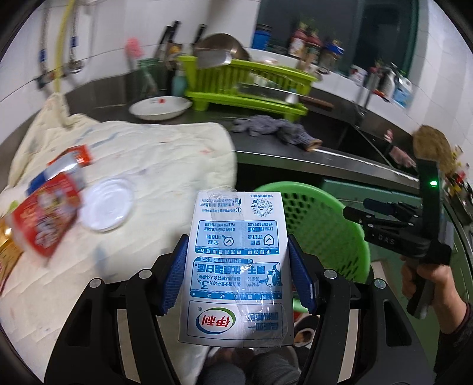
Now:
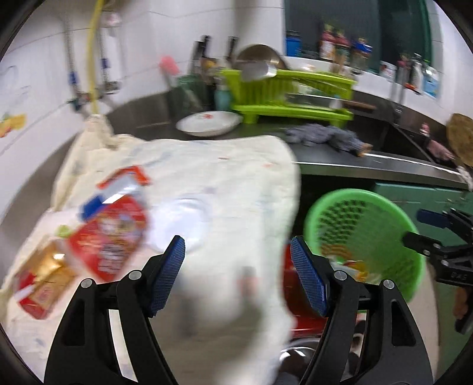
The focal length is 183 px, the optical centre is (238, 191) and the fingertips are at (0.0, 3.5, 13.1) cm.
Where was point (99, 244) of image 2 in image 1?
[36, 218]
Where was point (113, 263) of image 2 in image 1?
[47, 237]
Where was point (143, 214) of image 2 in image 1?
[78, 192]
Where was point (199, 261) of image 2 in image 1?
[120, 239]
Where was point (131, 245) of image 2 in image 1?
[65, 221]
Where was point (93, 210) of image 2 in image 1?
[37, 186]
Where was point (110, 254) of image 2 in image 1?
[45, 228]
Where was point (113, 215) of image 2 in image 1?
[50, 190]
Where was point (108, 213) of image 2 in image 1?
[46, 188]
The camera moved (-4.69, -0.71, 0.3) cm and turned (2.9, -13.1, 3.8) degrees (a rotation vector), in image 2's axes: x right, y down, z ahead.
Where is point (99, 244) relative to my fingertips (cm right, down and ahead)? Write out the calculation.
Match in image 1: (36, 218)
Lens distortion: too large to triangulate
Depth by eye ≈ 14.6 cm
Right of the camera ≈ -14.8 cm
Down from the camera ≈ 5.7 cm
From the fingertips = (right, down, depth) - fingertips = (-14.8, 5.7, 14.6) - (0.0, 3.5, 13.1) = (-14.8, 2.2, 1.5) cm
Would closing now pinch that exact spot? no
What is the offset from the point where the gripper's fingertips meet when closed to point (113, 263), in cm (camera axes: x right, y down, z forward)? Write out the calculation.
Match in image 1: (47, 237)
Lens distortion: too large to triangulate
Depth by eye ≈ 15.5 cm
Right of the camera ≈ -13.8 cm
Down from the camera ≈ 8.0 cm
From the fingertips = (right, down, depth) - fingertips = (-13.8, 8.0, 15.5) - (0.0, 3.5, 13.1) = (-13.8, 4.5, 2.4) cm
Would closing now pinch that exact spot? no
